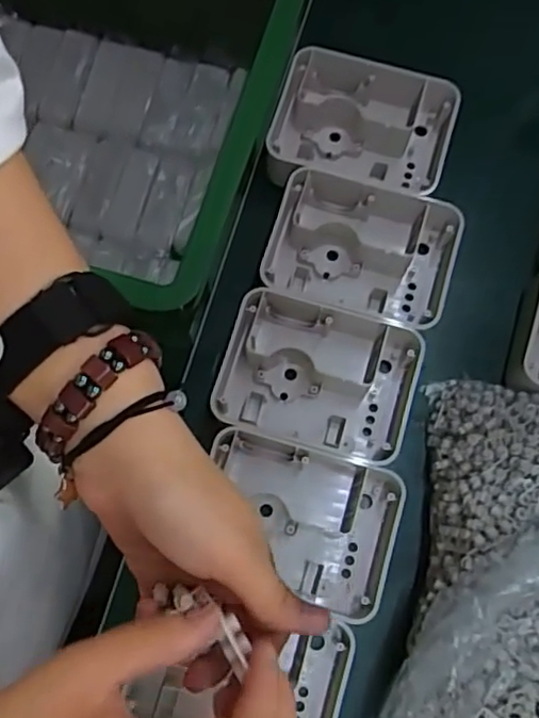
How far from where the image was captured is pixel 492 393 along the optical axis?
45.4 cm

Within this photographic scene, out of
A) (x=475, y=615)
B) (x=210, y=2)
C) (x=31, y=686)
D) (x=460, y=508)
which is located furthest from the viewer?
(x=210, y=2)

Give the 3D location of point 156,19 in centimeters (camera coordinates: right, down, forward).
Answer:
(-14.1, -41.8, 85.0)

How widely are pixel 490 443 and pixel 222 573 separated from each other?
9.24 inches

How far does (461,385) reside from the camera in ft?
1.56

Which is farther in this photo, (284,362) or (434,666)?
(284,362)

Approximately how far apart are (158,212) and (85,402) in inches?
23.23

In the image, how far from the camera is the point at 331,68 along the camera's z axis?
0.53 m

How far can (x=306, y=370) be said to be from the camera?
478mm

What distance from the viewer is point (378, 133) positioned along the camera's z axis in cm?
52.4

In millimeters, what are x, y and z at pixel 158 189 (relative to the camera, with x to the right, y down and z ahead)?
(-131, -198, 794)

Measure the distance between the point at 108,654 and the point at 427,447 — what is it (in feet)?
0.98

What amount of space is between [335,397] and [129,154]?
0.50 meters

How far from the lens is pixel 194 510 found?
24.2cm

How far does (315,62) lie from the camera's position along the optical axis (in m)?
0.53

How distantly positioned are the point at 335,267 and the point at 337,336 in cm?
5.5

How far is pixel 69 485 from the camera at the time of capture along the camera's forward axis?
273mm

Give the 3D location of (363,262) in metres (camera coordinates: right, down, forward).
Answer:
(0.070, -0.071, 0.502)

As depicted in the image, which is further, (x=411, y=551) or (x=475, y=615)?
(x=411, y=551)

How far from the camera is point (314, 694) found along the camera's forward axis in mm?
422

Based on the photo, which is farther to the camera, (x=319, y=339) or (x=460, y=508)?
(x=319, y=339)

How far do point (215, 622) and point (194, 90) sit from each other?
730mm

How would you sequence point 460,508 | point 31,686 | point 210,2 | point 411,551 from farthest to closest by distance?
point 210,2 > point 411,551 > point 460,508 > point 31,686
